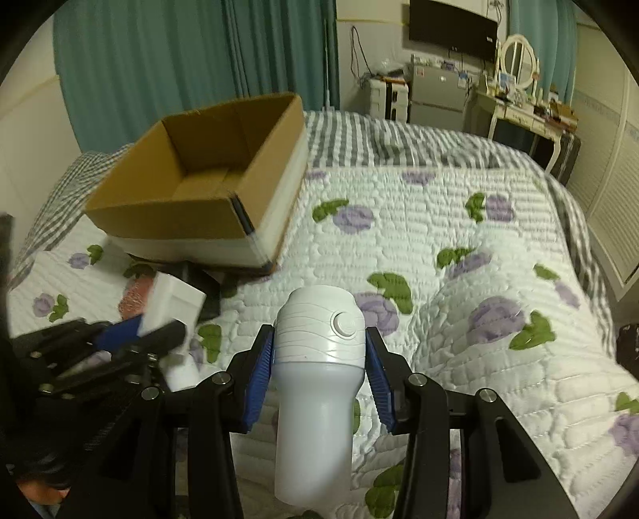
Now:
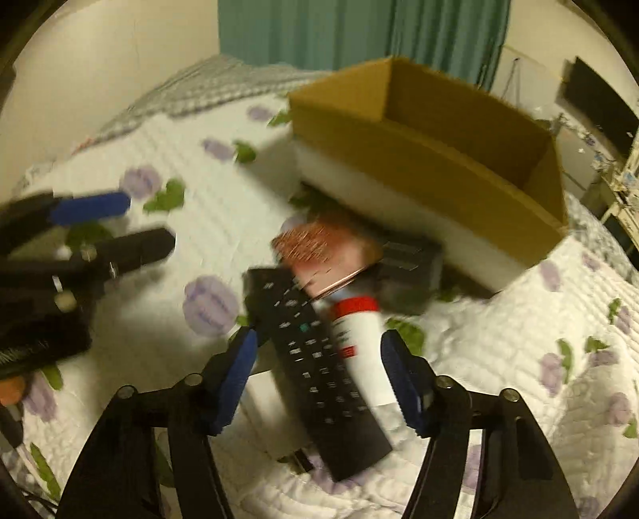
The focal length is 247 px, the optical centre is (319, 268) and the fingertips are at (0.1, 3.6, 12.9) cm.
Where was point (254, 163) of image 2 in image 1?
[101, 258]
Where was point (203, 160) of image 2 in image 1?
[72, 273]
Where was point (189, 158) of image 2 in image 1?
[63, 276]
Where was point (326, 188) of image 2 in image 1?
[134, 255]
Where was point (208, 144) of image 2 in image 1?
[72, 260]
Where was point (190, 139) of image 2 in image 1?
[61, 261]
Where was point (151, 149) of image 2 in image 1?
[42, 280]
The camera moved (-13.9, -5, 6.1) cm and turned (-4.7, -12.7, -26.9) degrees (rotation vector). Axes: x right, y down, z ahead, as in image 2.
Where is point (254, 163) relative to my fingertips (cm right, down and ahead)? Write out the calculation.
In image 1: (101, 258)
Lens distortion: too large to triangulate
Depth by eye ≈ 24.2 cm
Right of the camera ≈ -7.0 cm
Down from the camera ≈ -11.3 cm
From the fingertips = (right, down, depth) - fingertips = (-7.0, -11.3, 24.2) - (0.1, 3.6, 12.9) = (-7.1, -14.9, 11.3) cm
Is that point where the fingertips would close? no
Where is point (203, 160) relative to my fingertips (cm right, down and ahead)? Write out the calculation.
In image 1: (72, 273)
Lens distortion: too large to triangulate
Depth by eye ≈ 21.1 cm
Right of the camera ≈ -11.6 cm
Down from the camera ≈ -10.8 cm
From the fingertips = (right, down, depth) - fingertips = (-11.6, -10.8, 21.1) - (0.1, 3.6, 12.9) = (-11.7, -14.4, 8.2) cm
Is that point where the fingertips would close? no
